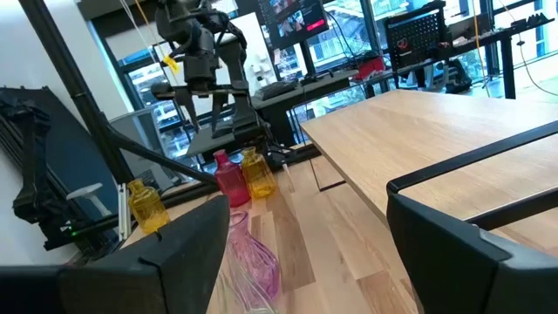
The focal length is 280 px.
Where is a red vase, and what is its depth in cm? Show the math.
Pixel: (231, 182)
Endpoints: (219, 150), (239, 205)
Size in the image = sqrt((239 - 219)^2 + (205 - 150)^2) = 59 px
Actual size ≈ 13.4 cm
Distance from the camera = focal length * actual size / size in the image = 280 * 13.4 / 59 = 63.6 cm
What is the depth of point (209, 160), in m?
1.12
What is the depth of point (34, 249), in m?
2.47
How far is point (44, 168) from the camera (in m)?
0.77
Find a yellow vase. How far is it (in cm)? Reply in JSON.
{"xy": [144, 201], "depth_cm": 62.0}
